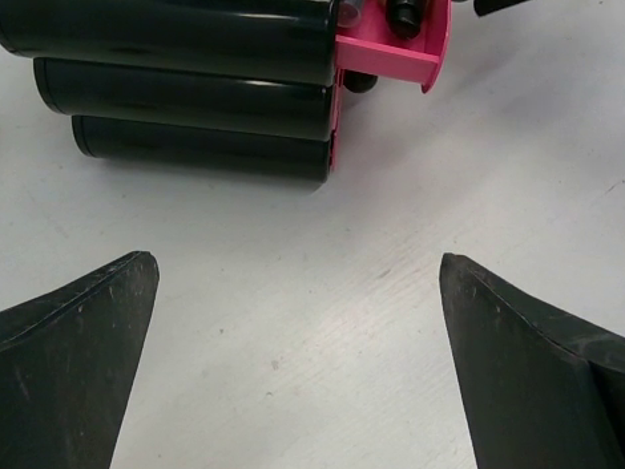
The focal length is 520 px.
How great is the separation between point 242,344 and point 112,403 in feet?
0.826

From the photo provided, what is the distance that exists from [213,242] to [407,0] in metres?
0.220

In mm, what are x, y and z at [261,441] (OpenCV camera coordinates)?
(-33, 135, 347)

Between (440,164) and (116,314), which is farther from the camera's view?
(440,164)

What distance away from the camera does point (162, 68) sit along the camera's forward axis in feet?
1.028

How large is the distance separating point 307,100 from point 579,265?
0.787ft

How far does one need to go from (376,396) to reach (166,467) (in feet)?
0.471

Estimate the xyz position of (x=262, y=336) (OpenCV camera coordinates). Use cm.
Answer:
(-3.5, 7.2, 37.3)

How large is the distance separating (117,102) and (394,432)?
11.07 inches

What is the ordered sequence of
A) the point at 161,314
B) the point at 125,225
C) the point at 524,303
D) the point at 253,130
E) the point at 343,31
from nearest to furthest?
the point at 524,303, the point at 343,31, the point at 253,130, the point at 161,314, the point at 125,225

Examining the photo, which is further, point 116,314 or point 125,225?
point 125,225

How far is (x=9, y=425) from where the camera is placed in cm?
8.3

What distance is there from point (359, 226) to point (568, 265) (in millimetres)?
160

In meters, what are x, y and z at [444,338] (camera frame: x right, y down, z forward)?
(0.093, 0.073, 0.372)

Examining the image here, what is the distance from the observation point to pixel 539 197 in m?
0.414

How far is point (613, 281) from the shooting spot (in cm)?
38.7

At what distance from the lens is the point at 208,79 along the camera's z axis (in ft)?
1.051

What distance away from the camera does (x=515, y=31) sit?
0.481 meters

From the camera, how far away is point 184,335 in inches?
14.72

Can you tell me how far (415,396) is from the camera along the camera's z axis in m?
0.357

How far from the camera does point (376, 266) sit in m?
0.393

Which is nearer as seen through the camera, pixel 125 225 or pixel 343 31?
pixel 343 31

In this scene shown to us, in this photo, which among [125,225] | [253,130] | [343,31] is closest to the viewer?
[343,31]
